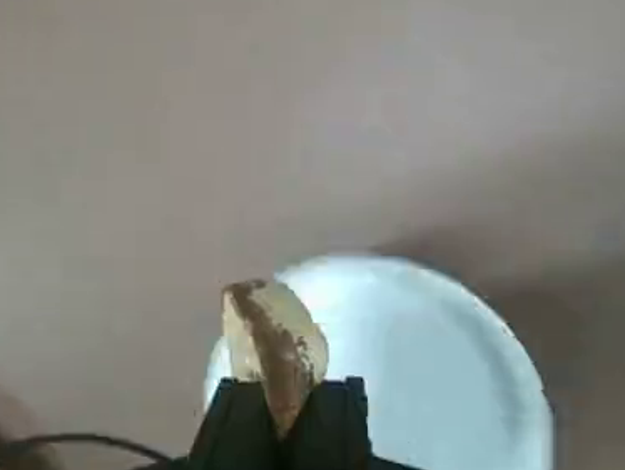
Which is closer to where the photo was taken from, the surface at (530, 29) or the surface at (161, 216)? Reply in plain English.
=> The closer one is the surface at (530, 29).
Which is closest to the camera between the surface at (136, 290) and the surface at (565, 159)? Reply in plain English.
=> Should be the surface at (565, 159).
Please determine how far apart the surface at (565, 159) and the surface at (136, 290) are. Reply in plain English.
=> Looks like 256mm.
Need depth of the surface at (284, 368) from the camera. Reply in plain English.
=> Approximately 138mm.
Tell me the distance from the camera to the surface at (480, 9). Reply in plain English.
=> 320mm from the camera.
